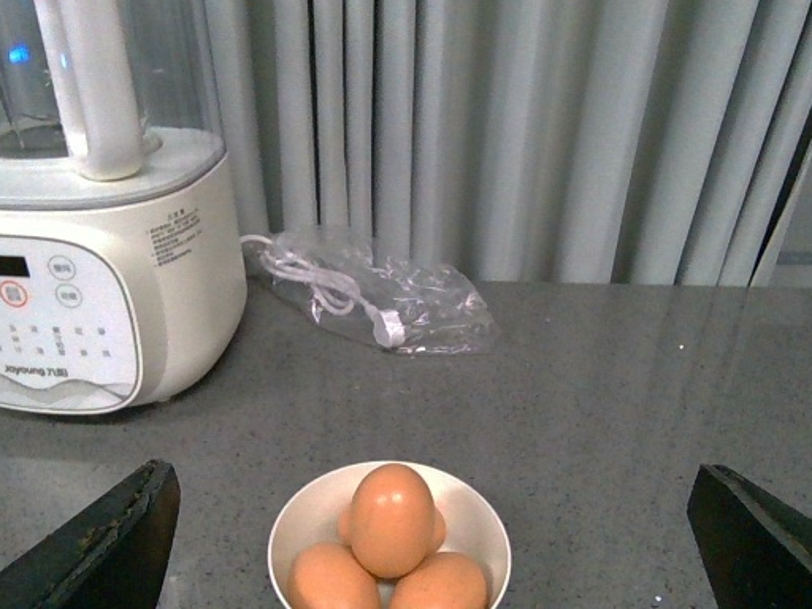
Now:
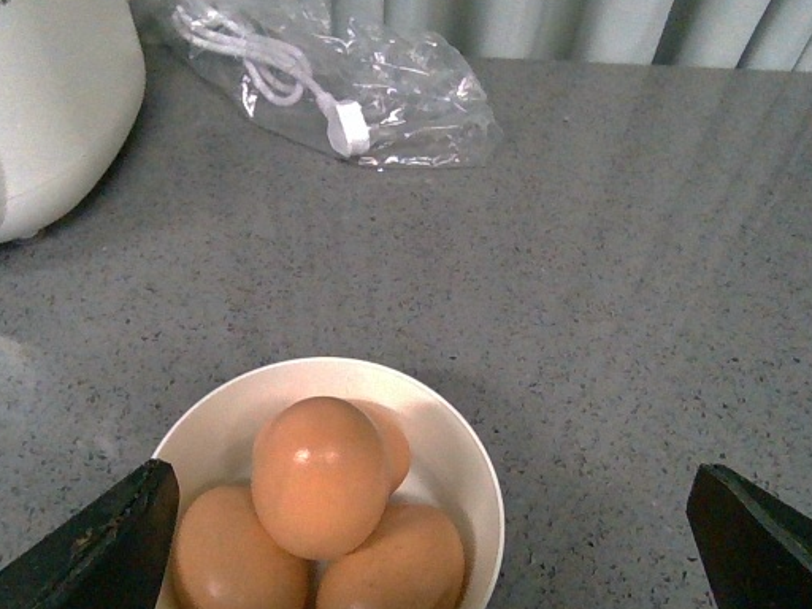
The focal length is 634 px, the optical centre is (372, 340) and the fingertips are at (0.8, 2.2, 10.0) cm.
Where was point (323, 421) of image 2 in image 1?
[394, 478]
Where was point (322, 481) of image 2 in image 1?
[394, 515]
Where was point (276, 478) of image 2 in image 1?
[363, 519]
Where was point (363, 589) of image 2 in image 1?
[420, 591]
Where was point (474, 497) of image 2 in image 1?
[493, 552]
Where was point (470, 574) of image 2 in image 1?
[491, 594]
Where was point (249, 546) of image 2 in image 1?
[343, 571]
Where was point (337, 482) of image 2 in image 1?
[403, 517]
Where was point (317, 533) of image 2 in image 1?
[389, 553]
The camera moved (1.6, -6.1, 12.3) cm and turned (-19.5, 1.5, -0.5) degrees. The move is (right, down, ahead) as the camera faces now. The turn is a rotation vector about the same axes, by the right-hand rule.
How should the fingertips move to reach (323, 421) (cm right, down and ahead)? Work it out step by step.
Same point in image 1: (394, 478)
Lens distortion: small
With the camera's turn undone = (394, 478) rotated by (19.5, -1.5, 0.5) degrees = (377, 260)
Shift in y = 260 − 421 = -161 px
Pixels from centre = 260 − 340 = -80 px
Depth = (focal length × move down − pixels from centre × move ahead) / shift = (634 × (-6.1) − (-80) × 12.3) / (-161) = (-3867.4 − (-984)) / (-161) = -2883.4 / (-161) = 17.9 cm
Right of the camera = (x − centre x) × depth / focal length = (323 − 372) × 17.9 / 634 = -1.4 cm
Down from the camera = (y − centre y) × depth / focal length = (421 − 340) × 17.9 / 634 = 2.3 cm
Offset = (right, down, depth) − fingertips = (-1.4, 2.3, 17.9) − (0.8, 2.2, 10.0) = (-2.2, 0.1, 7.9) cm
If I closed now, would that point be between the fingertips? no
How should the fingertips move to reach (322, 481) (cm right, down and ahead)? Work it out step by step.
Same point in image 1: (394, 515)
Lens distortion: small
With the camera's turn undone = (394, 515) rotated by (19.5, -1.5, 0.5) degrees = (376, 295)
Shift in y = 295 − 481 = -186 px
Pixels from centre = 295 − 340 = -45 px
Depth = (focal length × move down − pixels from centre × move ahead) / shift = (634 × (-6.1) − (-45) × 12.3) / (-186) = (-3867.4 − (-553.5)) / (-186) = -3313.9 / (-186) = 17.8 cm
Right of the camera = (x − centre x) × depth / focal length = (322 − 372) × 17.8 / 634 = -1.4 cm
Down from the camera = (y − centre y) × depth / focal length = (481 − 340) × 17.8 / 634 = 4.0 cm
Offset = (right, down, depth) − fingertips = (-1.4, 4.0, 17.8) − (0.8, 2.2, 10.0) = (-2.2, 1.8, 7.8) cm
If I closed now, would that point be between the fingertips? no
